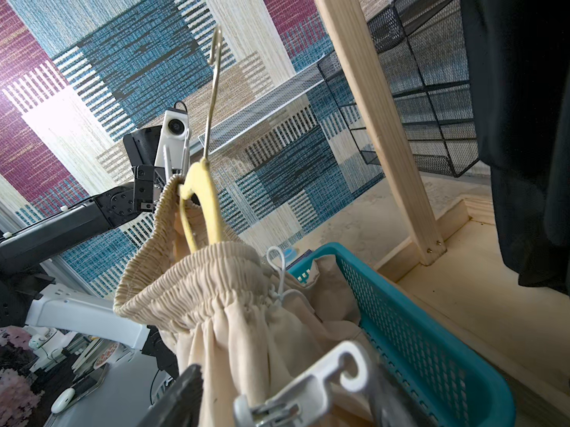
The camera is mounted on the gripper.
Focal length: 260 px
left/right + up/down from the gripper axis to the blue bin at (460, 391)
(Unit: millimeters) Right: 165 millimeters, down: 152 millimeters
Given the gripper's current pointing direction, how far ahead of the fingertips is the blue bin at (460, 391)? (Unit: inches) 3.8 inches
